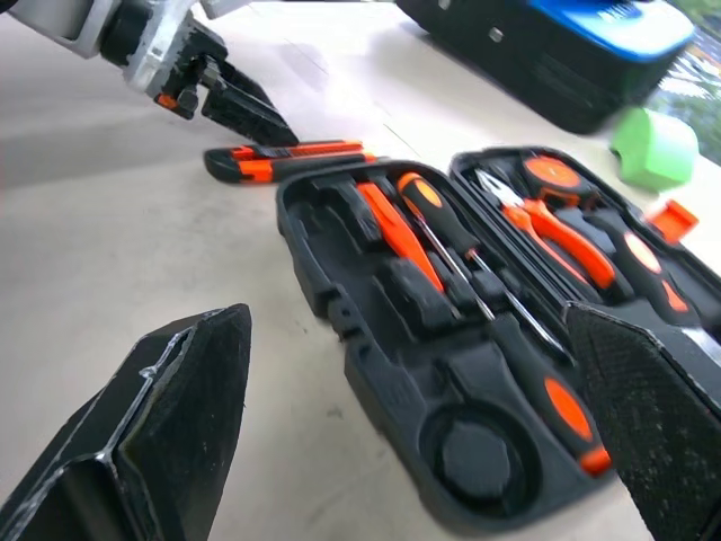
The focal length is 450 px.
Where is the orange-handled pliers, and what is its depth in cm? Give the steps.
Location: (530, 214)
Endpoints: (476, 169), (611, 284)
Size in pixels = sqrt((611 - 476)^2 + (284 - 169)^2) = 177 px
Actual size: about 13.2 cm
Distance from the camera = focal length * actual size / size in pixels = 450 * 13.2 / 177 = 33.6 cm
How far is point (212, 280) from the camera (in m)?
0.268
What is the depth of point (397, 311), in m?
0.266
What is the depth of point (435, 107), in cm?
47.8
